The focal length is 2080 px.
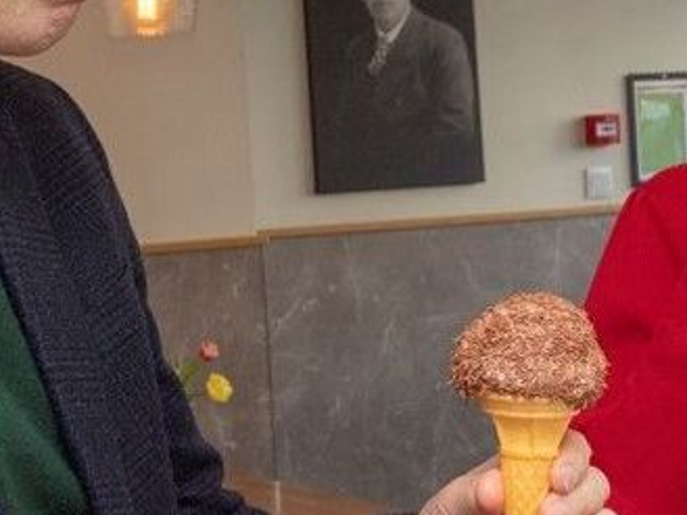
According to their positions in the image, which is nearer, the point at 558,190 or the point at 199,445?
the point at 199,445

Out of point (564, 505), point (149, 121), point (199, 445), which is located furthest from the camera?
point (149, 121)

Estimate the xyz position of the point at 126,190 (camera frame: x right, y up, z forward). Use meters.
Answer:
(-0.78, 0.24, 7.47)

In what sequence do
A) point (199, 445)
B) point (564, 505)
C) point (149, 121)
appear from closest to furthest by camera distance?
point (564, 505)
point (199, 445)
point (149, 121)

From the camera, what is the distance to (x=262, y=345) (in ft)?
25.5

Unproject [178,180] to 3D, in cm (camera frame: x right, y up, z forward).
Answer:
(-60, 28, 754)

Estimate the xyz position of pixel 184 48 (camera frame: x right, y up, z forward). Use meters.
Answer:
(-0.57, 0.75, 7.50)

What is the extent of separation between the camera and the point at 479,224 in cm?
834

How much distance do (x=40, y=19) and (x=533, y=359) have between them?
41 cm

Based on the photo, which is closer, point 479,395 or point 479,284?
point 479,395

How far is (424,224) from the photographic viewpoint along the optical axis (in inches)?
323

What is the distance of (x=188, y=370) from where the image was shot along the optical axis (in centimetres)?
634

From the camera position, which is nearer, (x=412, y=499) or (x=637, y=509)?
(x=637, y=509)

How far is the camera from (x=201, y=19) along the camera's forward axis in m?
7.54

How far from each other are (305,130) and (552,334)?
6.65 metres

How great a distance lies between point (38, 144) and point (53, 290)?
0.55ft

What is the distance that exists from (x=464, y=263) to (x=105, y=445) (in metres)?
6.83

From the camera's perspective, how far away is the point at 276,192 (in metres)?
7.99

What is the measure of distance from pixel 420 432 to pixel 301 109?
53.0 inches

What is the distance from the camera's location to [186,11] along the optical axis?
21.6ft

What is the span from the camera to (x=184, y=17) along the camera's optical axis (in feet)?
21.6

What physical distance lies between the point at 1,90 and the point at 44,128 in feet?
0.15

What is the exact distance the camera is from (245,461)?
25.3ft
